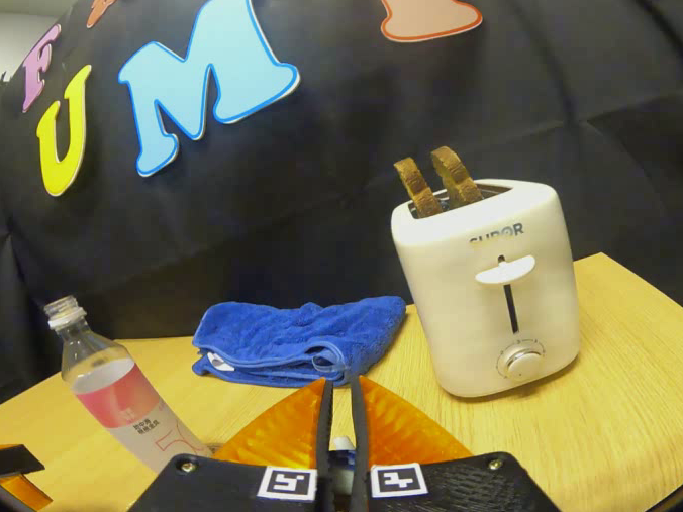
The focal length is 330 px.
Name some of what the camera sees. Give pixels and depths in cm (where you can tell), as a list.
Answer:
- small pale knob (342, 446)
- bottle (114, 385): 15.1 cm
- white toaster (488, 284): 17.5 cm
- folded blue towel (296, 339)

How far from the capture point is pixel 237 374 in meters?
0.373

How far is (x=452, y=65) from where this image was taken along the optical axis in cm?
34.3

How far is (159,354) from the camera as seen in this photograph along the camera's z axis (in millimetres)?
535

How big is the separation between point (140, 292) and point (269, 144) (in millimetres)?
439

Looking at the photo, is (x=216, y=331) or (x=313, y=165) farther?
(x=216, y=331)

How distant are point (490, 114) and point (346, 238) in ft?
0.913

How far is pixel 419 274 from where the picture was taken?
20.2cm

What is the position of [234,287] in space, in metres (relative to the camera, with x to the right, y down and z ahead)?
(-0.177, 0.060, 0.515)

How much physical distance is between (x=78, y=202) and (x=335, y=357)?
67.6 centimetres

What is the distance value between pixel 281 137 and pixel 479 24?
349 millimetres

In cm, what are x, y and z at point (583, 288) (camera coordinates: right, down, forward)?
(28.7, 4.7, 30.5)

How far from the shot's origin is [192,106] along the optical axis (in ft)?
1.365

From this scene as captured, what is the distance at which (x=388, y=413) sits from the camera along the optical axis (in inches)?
4.39

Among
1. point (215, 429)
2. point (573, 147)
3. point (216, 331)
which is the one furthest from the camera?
point (216, 331)

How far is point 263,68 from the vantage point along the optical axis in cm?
37.6

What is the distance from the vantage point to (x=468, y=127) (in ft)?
1.203

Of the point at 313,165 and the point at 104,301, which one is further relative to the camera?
the point at 104,301
